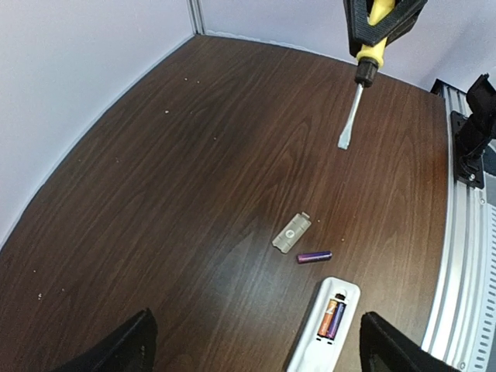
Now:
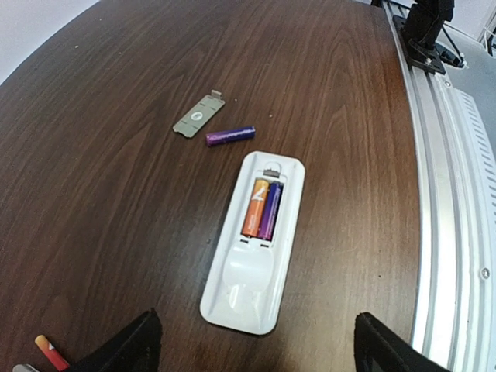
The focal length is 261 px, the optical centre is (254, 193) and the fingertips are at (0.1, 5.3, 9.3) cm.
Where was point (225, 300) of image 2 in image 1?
[303, 370]
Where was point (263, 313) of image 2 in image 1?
out of view
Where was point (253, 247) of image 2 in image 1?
[323, 343]
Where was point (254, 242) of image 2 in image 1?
[324, 340]
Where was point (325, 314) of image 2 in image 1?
out of view
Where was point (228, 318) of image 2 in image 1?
out of view
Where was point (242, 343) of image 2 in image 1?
out of view
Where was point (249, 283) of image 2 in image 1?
[318, 362]
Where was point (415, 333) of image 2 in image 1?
out of view
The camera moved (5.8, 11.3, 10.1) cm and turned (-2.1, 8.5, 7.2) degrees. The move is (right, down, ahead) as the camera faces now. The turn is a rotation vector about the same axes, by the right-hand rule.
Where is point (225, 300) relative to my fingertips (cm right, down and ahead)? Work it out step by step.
Same point in image 1: (303, 370)
Lens distortion: too large to triangulate
Depth ≈ 15.0 cm
Right of the camera ≈ -1.8 cm
Down from the camera ≈ 6.5 cm
From the fingertips = (right, down, depth) - fingertips = (-1.8, 6.5, 15.0) - (0.1, 5.3, 9.3) = (-1.9, 1.2, 5.7) cm
If I closed now, would that point be between the fingertips? no
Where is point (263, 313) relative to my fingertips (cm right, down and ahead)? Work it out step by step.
Same point in image 1: out of view, so can't triangulate
Depth ≈ 14.6 cm
Right of the camera ≈ 0.5 cm
Down from the camera ≈ 7.2 cm
From the fingertips = (right, down, depth) - fingertips = (0.5, 7.2, 14.6) - (0.1, 5.3, 9.3) = (0.4, 1.9, 5.3) cm
If I closed now, would that point be between the fingertips? no
